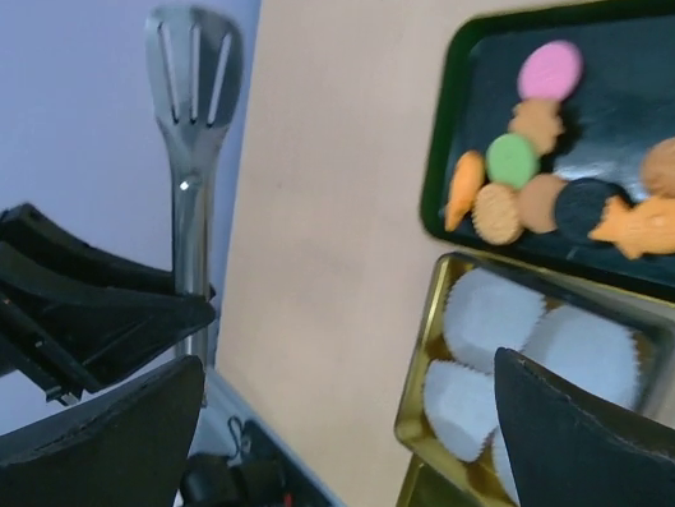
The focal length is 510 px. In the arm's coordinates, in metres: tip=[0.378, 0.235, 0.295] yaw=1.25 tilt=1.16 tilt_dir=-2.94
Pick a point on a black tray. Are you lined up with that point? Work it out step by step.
Black tray: at (664, 52)
Spot straight below the gripper: (641, 337)
Error right in the image ≈ 0.009 m
Error up in the image ≈ 0.177 m
Image right, in the arm's axes = (cos(yaw), sin(yaw)) = (cos(1.25), sin(1.25)) = (0.315, 0.949)
Image up, in the arm's axes = (-sin(yaw), cos(yaw)) = (-0.949, 0.315)
Move = error right × image right + error up × image up = 0.009 × (0.315, 0.949) + 0.177 × (-0.949, 0.315) = (-0.165, 0.064) m
Goal = tip + move = (0.378, 0.235) + (-0.165, 0.064) = (0.213, 0.299) m
Length of the move = √((-0.165)² + 0.064²) = 0.177 m
Lined up (within 0.02 m)? 0.177 ≥ 0.02, so no
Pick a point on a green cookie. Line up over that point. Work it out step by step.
Green cookie: at (511, 155)
Spot straight below the gripper: (641, 337)
Error right in the image ≈ -0.093 m
Error up in the image ≈ 0.134 m
Image right, in the arm's axes = (cos(yaw), sin(yaw)) = (cos(1.25), sin(1.25)) = (0.315, 0.949)
Image up, in the arm's axes = (-sin(yaw), cos(yaw)) = (-0.949, 0.315)
Move = error right × image right + error up × image up = -0.093 × (0.315, 0.949) + 0.134 × (-0.949, 0.315) = (-0.156, -0.046) m
Goal = tip + move = (0.378, 0.235) + (-0.156, -0.046) = (0.222, 0.189) m
Length of the move = √((-0.156)² + (-0.046)²) = 0.163 m
Lined up before the move (within 0.02 m)? 0.163 ≥ 0.02, so no
